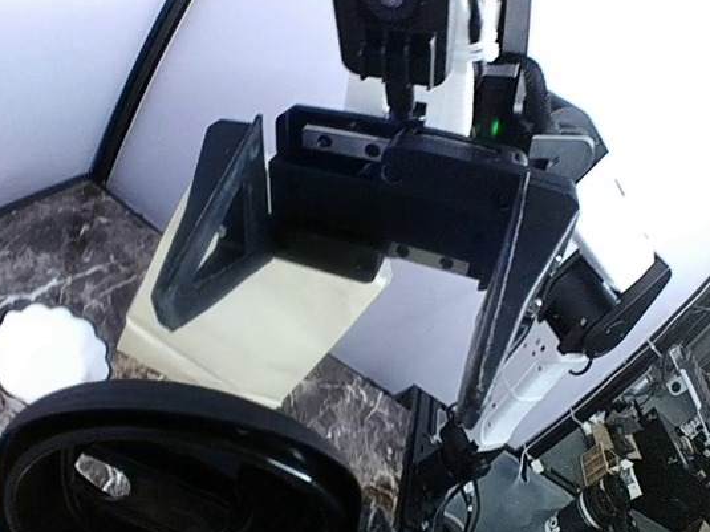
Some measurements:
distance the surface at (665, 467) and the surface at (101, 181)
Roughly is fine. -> 378 centimeters
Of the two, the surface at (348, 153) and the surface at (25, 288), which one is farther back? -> the surface at (25, 288)
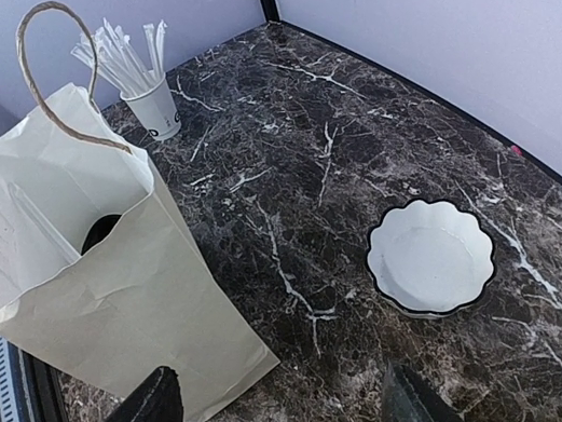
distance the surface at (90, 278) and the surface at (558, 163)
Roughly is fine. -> 57 centimeters
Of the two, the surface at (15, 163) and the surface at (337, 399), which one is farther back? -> the surface at (337, 399)
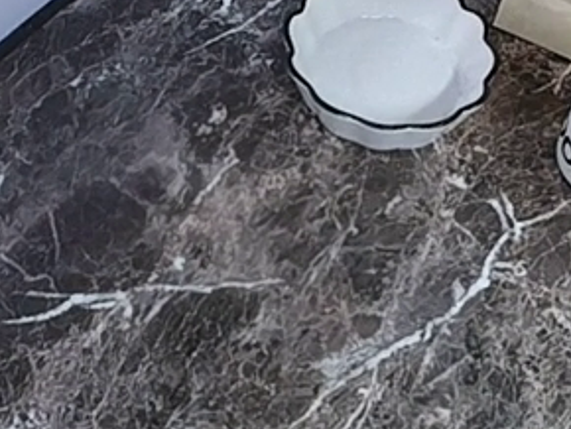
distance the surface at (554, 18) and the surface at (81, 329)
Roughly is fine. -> 38 centimeters
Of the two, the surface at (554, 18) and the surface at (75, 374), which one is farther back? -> the surface at (554, 18)
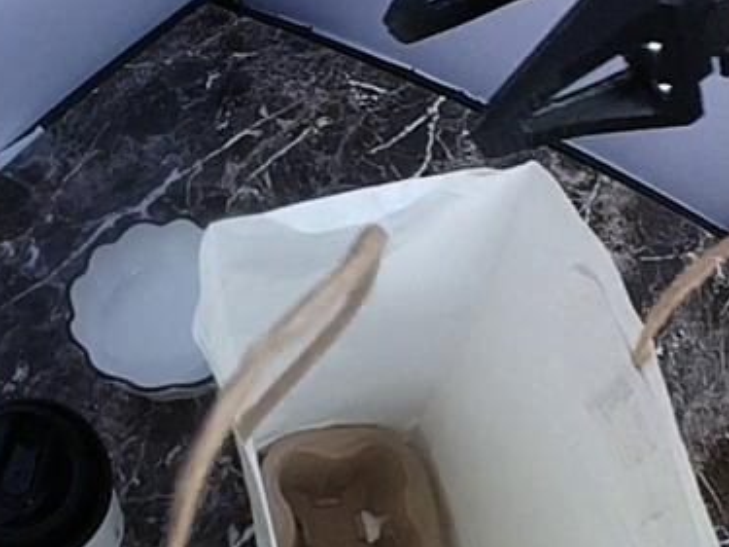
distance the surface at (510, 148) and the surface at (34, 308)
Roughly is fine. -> 40 centimeters
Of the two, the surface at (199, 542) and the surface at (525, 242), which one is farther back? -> the surface at (199, 542)
